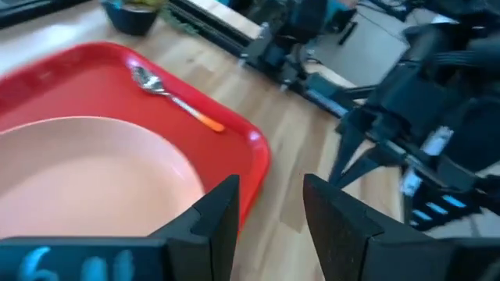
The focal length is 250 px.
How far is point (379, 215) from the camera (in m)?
0.069
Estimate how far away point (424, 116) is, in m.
0.216
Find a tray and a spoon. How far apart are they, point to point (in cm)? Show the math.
Tray: pixel (79, 83), depth ≈ 37.6 cm
Spoon: pixel (148, 81), depth ≈ 41.5 cm
Difference across the image ≈ 9.0 cm
Depth difference = 41.5 - 37.6 = 3.9 cm
Distance = √(difference across the image² + depth difference²) = √(9.0² + 3.9²) = 9.8 cm
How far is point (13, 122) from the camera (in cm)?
30.9
